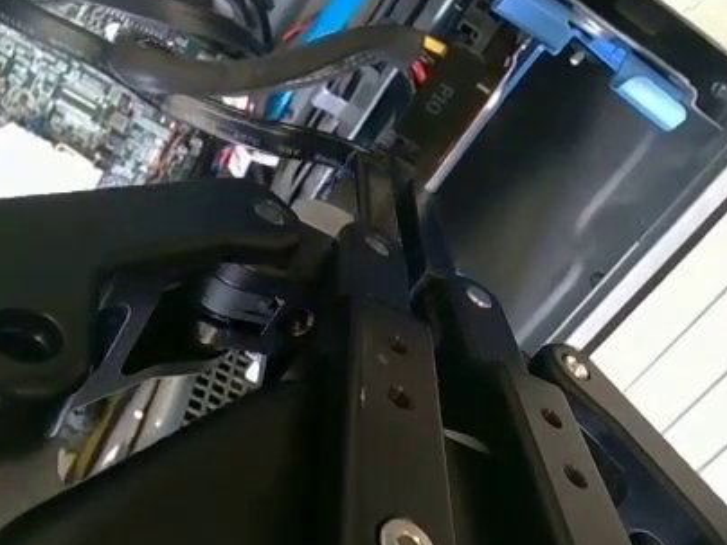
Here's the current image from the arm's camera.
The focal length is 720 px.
how much further back is the spot at pixel (510, 353) compared to the spot at pixel (278, 418)
Answer: 1 inch.
Judging from the image, how far is the spot at pixel (605, 166) from the spot at pixel (22, 364)?
Answer: 7 inches.
camera to the spot at pixel (605, 166) longer than camera to the spot at pixel (627, 369)?
Answer: No.
How long would a straight line from the spot at pixel (510, 353) to the spot at pixel (27, 414) be?
Answer: 3 inches.
Under 4 inches from the camera, the spot at pixel (27, 414)?
Answer: Yes.
how far is the spot at pixel (33, 500) from the spot at pixel (627, 369) in real life
Answer: 14 inches.
